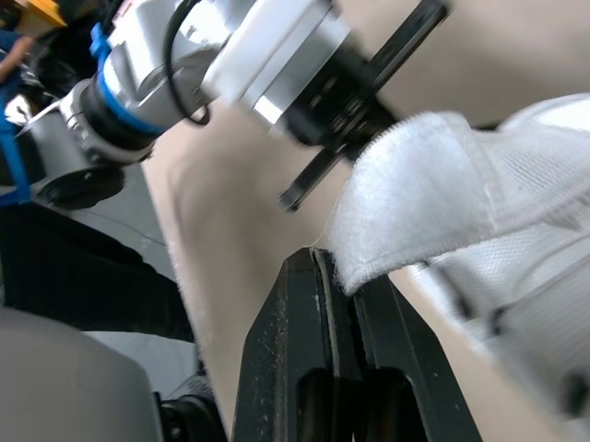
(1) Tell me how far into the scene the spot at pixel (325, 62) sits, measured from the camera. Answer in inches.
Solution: 5.3 inches.
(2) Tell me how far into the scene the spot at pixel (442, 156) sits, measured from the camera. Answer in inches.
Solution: 2.5 inches.
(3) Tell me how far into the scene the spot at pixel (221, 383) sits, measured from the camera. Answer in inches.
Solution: 9.7 inches.
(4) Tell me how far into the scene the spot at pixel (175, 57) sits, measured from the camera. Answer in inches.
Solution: 7.3 inches.
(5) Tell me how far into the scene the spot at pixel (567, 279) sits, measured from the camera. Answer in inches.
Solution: 5.3 inches.
